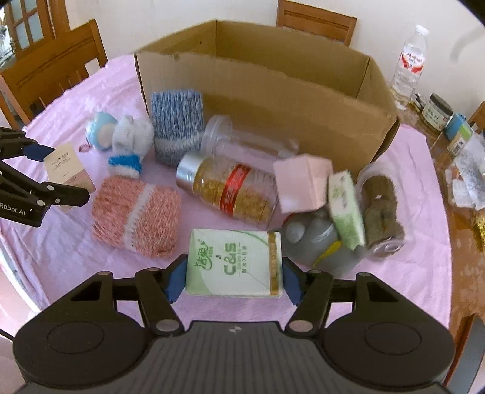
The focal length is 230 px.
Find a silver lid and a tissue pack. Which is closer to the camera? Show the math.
Silver lid: at (190, 171), depth ≈ 18.7 cm
Tissue pack: at (235, 267), depth ≈ 11.7 cm
Depths: 11.7 < 18.7
Closer: tissue pack
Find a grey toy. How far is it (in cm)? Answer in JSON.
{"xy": [315, 242], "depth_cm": 15.6}
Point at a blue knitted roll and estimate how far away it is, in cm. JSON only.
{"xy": [176, 124], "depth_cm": 19.6}
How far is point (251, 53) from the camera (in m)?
0.34
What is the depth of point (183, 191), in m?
0.22
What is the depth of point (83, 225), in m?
0.19
